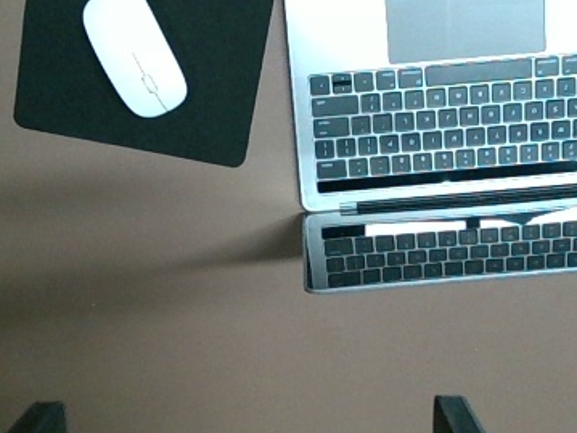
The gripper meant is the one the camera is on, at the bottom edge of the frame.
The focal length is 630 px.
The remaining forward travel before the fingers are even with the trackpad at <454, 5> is 37.5 centimetres.
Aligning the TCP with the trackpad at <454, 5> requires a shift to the right.
